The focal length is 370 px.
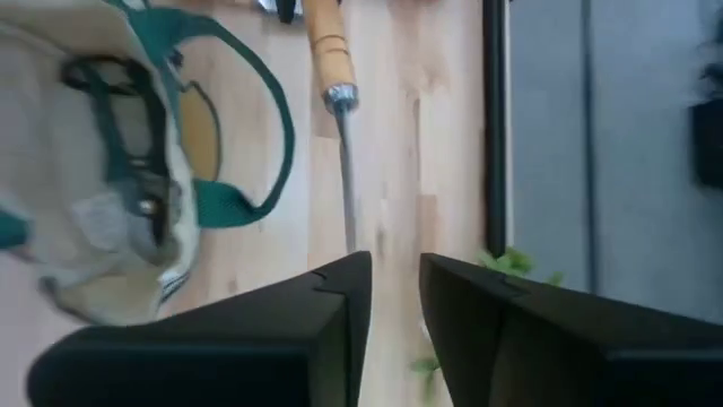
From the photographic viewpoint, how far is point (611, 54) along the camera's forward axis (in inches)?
77.18

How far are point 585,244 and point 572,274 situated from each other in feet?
0.56

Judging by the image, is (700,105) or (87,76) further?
(700,105)

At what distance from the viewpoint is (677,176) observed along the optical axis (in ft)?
7.03

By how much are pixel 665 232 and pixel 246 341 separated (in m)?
2.70

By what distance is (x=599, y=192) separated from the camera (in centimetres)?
188.3

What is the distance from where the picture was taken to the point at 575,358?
4.4cm

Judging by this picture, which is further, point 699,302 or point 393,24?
point 699,302

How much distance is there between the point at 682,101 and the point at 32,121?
295.1cm

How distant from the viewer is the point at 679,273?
2.12m

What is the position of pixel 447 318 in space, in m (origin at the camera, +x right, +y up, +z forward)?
(0.020, -0.025, 0.083)

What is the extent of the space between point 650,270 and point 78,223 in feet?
8.32

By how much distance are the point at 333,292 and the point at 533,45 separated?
6.637ft

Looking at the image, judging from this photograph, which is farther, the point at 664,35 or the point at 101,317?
the point at 664,35

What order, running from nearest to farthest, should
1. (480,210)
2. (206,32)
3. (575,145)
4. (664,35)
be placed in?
1. (206,32)
2. (480,210)
3. (575,145)
4. (664,35)

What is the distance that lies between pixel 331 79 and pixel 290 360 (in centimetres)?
14.2

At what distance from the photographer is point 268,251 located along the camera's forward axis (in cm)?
36.1

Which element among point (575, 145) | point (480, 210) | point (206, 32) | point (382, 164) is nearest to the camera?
point (206, 32)

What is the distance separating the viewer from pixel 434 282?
89mm

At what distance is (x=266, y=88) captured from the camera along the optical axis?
1.200 ft

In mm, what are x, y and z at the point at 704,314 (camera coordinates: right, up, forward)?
(2067, -659, 2201)

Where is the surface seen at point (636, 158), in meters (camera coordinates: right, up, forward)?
(1.517, 0.254, 2.009)

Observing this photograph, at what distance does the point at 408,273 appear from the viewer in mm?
421
